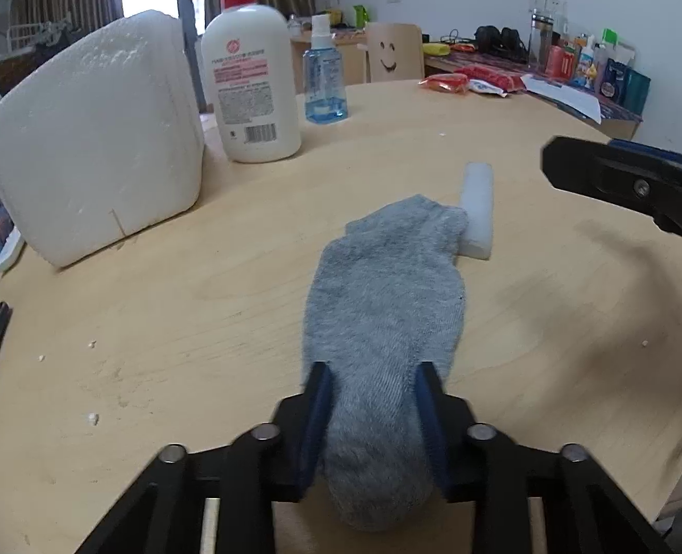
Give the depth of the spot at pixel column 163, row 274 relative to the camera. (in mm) 183
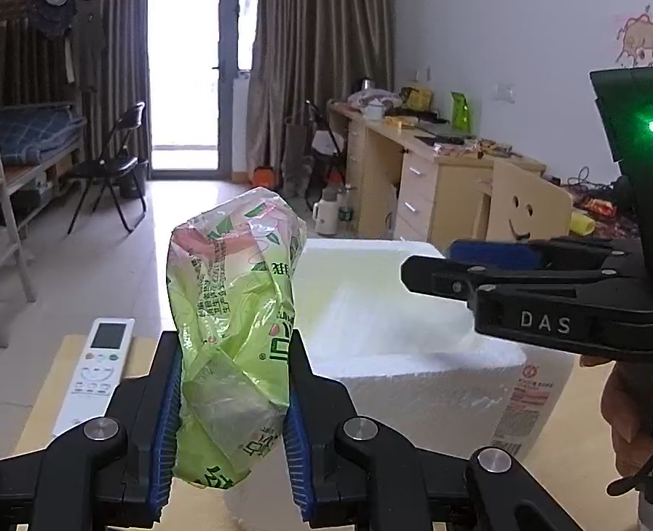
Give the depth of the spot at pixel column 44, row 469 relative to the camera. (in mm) 60
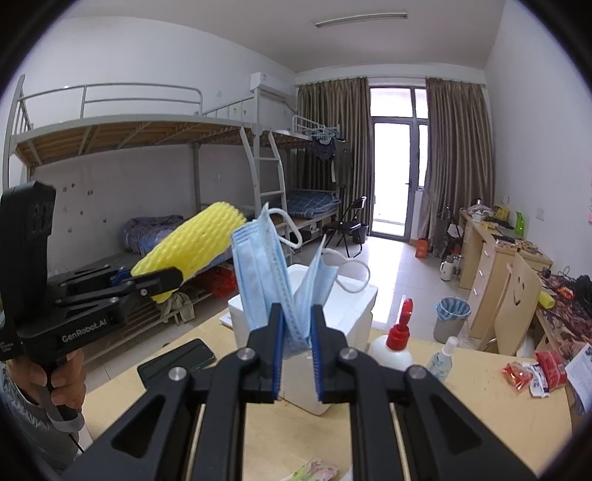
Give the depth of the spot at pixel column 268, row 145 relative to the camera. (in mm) 2869
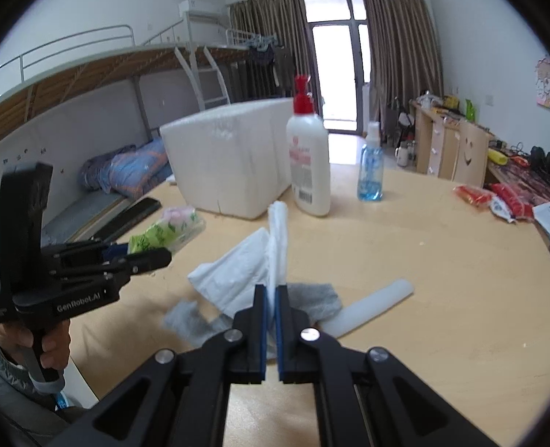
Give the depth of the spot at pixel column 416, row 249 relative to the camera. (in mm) 246
